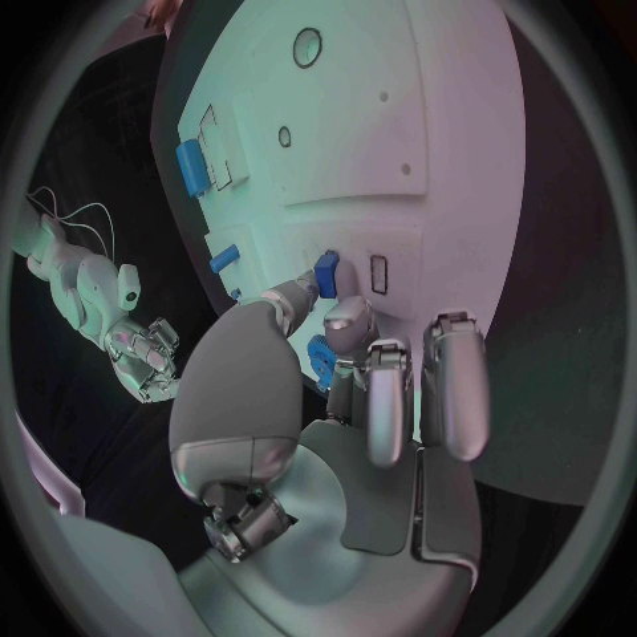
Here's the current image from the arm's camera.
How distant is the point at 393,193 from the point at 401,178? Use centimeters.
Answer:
0.8
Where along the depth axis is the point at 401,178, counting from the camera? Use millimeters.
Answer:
76
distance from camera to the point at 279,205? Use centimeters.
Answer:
13.8
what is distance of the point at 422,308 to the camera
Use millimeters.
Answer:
113
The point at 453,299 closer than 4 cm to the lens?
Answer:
no
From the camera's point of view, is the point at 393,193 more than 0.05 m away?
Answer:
yes
